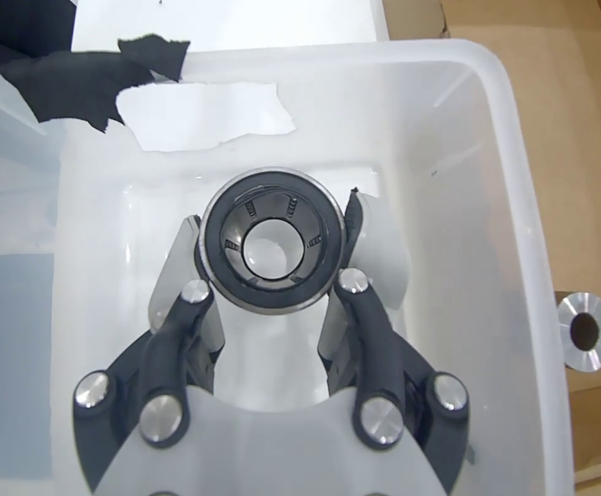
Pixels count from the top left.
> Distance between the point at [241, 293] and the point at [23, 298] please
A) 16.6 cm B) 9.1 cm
A
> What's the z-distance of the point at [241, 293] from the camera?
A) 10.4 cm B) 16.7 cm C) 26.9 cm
A
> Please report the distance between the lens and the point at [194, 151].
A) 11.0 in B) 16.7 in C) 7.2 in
C
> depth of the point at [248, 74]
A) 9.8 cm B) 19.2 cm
A
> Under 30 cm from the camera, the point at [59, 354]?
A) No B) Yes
B
